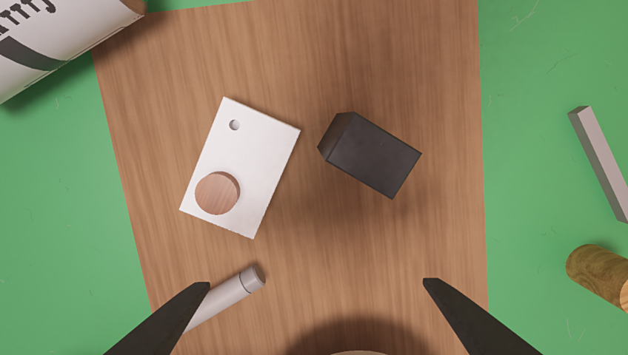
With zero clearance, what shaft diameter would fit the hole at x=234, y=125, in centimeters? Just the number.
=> 0.6
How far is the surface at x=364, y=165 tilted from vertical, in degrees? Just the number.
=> 90
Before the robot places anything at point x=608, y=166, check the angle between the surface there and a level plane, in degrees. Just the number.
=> 0
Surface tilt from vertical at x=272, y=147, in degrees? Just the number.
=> 90
